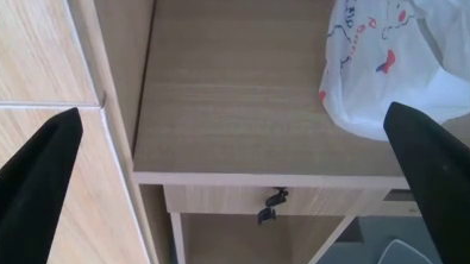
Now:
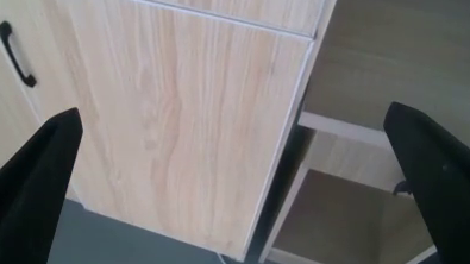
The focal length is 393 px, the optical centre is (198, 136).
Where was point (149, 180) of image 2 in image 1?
hidden
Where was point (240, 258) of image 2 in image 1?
out of view
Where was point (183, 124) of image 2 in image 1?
hidden
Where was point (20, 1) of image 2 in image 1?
out of view
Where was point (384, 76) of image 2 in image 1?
[217, 105]
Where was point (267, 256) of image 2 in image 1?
out of view
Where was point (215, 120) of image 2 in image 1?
hidden
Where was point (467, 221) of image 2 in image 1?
on the gripper
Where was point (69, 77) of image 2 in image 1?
out of view
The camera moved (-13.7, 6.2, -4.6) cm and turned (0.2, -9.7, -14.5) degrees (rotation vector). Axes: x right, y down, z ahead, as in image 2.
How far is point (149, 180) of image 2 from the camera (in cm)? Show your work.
Same point in image 1: hidden, so can't triangulate
Depth by eye ~ 80.8 cm
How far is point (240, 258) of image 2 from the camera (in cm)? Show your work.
Same point in image 1: out of view, so can't triangulate
Depth by eye ~ 98.4 cm
